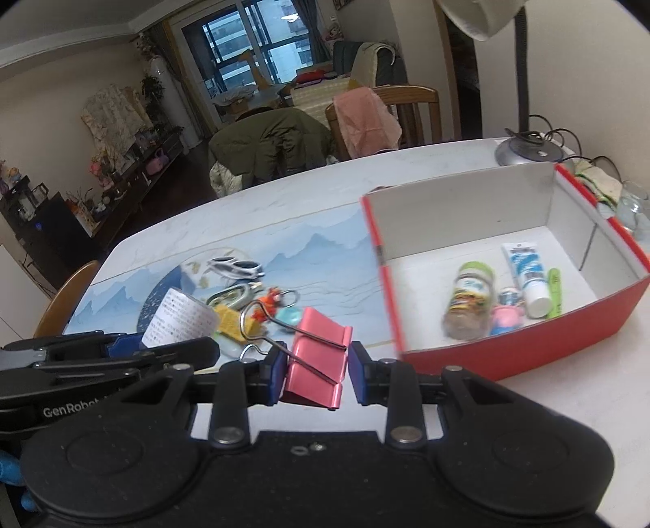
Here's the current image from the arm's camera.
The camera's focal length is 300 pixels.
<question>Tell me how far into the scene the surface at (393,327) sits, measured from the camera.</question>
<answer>~218 millimeters</answer>
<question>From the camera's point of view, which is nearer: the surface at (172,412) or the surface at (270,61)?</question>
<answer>the surface at (172,412)</answer>
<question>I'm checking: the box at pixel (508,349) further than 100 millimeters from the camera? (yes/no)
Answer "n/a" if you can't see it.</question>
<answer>yes</answer>
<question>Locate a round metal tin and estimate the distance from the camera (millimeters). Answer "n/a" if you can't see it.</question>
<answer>n/a</answer>
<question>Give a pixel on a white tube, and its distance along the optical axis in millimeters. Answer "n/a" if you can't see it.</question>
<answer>(528,276), 293 millimeters</answer>
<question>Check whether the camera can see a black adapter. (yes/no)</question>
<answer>no</answer>
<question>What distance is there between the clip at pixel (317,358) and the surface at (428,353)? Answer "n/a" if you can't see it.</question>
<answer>~99 millimeters</answer>
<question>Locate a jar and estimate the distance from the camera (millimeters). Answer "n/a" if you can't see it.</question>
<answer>(469,303), 281 millimeters</answer>
